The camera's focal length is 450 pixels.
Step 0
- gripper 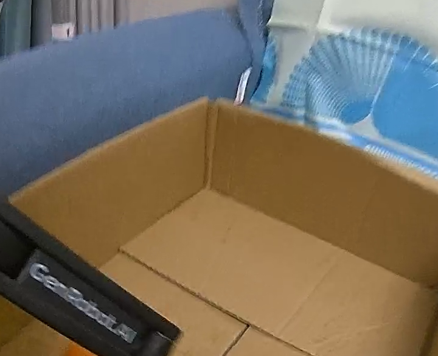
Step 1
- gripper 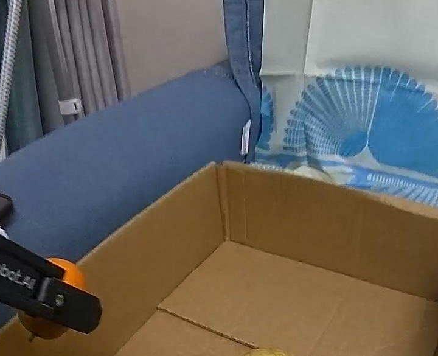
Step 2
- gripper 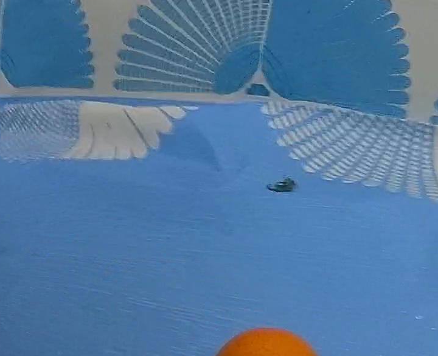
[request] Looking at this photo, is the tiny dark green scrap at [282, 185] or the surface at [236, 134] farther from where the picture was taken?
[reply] surface at [236, 134]
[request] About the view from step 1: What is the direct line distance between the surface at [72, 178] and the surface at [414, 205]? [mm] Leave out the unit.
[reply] 344
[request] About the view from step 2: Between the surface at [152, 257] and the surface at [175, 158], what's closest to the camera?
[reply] surface at [152, 257]
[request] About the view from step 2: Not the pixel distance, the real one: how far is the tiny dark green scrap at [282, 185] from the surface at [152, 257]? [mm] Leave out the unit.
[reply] 97
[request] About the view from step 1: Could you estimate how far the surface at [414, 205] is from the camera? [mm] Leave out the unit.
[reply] 388
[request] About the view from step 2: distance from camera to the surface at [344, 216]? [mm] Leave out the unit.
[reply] 249
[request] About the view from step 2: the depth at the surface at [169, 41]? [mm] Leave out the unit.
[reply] 416
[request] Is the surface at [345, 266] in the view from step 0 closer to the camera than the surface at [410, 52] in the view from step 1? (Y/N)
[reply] Y.
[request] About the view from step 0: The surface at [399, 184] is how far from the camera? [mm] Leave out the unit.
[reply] 352
